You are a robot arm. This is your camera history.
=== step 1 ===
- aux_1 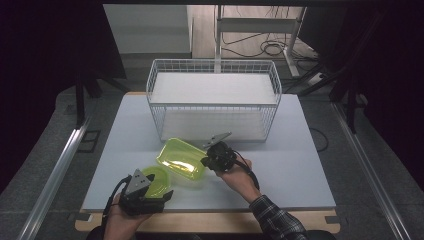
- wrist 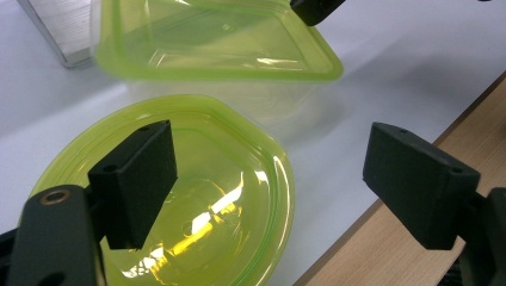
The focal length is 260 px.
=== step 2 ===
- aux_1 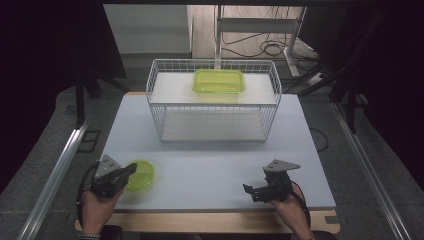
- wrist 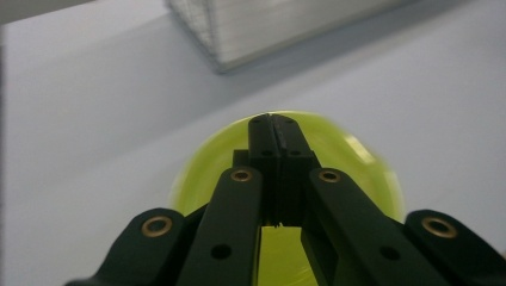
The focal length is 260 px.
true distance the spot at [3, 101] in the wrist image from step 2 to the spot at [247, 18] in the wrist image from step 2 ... 0.264 meters
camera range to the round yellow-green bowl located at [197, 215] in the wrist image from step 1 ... 0.165 meters
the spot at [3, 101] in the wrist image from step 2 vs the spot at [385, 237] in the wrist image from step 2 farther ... The spot at [3, 101] in the wrist image from step 2
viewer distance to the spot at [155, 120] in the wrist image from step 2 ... 0.235 meters
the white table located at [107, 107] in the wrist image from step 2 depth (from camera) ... 0.245 meters
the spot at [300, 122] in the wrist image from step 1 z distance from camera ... 0.211 meters
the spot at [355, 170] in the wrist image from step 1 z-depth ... 0.190 meters
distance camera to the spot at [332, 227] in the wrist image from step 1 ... 0.166 meters
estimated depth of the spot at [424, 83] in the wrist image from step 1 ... 0.243 meters
